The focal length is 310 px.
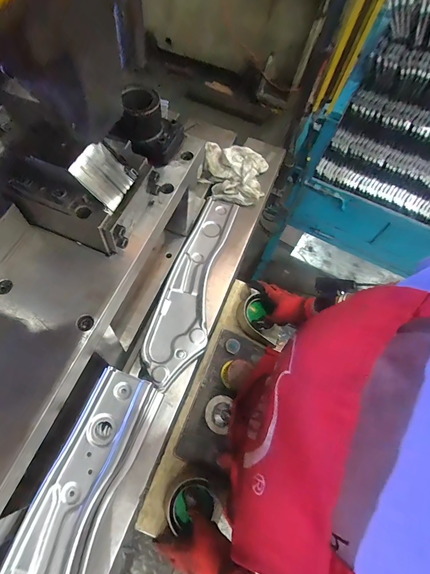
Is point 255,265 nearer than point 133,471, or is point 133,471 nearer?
point 133,471

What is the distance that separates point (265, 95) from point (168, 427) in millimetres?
2485

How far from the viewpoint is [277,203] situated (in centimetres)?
100.8

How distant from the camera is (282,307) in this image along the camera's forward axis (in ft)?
2.054

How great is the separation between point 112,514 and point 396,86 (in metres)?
1.152

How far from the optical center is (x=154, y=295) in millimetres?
617

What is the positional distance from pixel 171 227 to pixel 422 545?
0.593 meters

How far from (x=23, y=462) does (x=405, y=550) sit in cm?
41.7

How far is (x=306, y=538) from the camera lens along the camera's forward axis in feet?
0.653

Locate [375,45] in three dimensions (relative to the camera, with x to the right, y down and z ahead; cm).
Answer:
(41.6, -63.1, 86.2)

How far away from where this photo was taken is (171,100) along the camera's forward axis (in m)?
2.024

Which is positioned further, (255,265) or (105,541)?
(255,265)

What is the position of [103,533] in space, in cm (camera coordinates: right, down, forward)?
(-17.0, 37.4, 44.5)

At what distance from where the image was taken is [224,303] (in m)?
0.663

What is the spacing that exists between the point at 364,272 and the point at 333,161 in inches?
29.94

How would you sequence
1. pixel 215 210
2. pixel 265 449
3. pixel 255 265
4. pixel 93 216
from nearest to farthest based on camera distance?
pixel 265 449 < pixel 93 216 < pixel 215 210 < pixel 255 265

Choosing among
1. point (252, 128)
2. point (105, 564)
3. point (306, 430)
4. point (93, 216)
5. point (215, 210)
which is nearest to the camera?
point (306, 430)

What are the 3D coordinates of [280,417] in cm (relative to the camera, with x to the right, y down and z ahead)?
(5.4, 10.9, 25.9)

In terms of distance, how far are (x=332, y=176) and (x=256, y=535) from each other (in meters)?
1.176

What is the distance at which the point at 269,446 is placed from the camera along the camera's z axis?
0.258 m

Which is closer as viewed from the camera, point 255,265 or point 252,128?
point 255,265

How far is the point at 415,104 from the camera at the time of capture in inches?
34.41

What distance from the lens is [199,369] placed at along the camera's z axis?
0.597 meters
